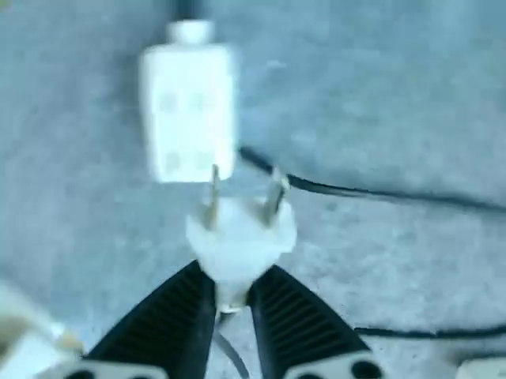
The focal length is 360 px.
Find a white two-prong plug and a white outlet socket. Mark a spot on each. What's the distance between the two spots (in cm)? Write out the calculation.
White two-prong plug: pixel (241, 238), depth ≈ 11.1 cm
White outlet socket: pixel (190, 106), depth ≈ 12.5 cm
Offset in the image plane ≈ 4.8 cm
Depth offset = 12.5 - 11.1 = 1.4 cm
Distance = sqrt(offset in the image plane^2 + depth offset^2) = sqrt(4.8^2 + 1.4^2) = 5.0 cm
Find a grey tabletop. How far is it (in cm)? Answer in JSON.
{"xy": [395, 95], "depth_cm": 13.4}
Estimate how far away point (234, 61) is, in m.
0.134
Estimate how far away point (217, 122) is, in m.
0.127
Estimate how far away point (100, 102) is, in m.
0.147
